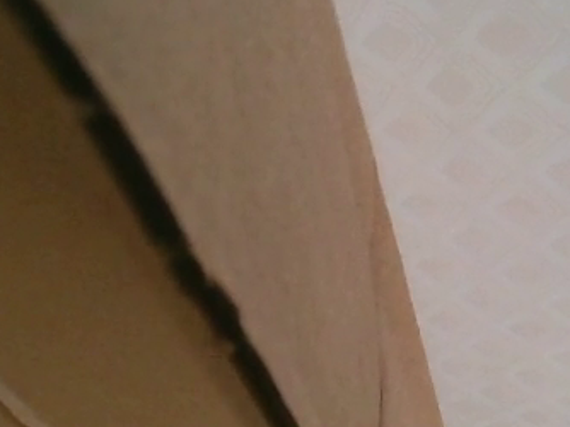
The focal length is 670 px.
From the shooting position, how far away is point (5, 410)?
222 millimetres

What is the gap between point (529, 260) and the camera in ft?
1.55

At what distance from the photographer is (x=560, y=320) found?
500mm

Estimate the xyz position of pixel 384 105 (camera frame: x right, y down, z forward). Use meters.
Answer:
(0.066, -0.070, 0.439)

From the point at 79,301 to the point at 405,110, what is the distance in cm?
29.1

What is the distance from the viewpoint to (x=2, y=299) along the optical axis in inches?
7.80

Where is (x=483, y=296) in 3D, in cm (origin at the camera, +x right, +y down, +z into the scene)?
(15.9, 6.6, 51.7)

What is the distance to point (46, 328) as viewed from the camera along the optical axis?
20.3 cm

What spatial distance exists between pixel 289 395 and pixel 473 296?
49.3cm

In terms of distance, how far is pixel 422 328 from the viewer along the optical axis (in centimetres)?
57.3

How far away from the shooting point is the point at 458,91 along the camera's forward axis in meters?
0.41

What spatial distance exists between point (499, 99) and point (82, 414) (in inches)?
11.68

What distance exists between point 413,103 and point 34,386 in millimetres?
293

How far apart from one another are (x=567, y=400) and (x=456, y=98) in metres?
0.32

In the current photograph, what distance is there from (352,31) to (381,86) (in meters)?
0.04

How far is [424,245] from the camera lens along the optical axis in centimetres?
50.6

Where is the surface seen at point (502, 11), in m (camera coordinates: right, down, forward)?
(0.120, -0.111, 0.366)

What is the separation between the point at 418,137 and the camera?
44.3cm
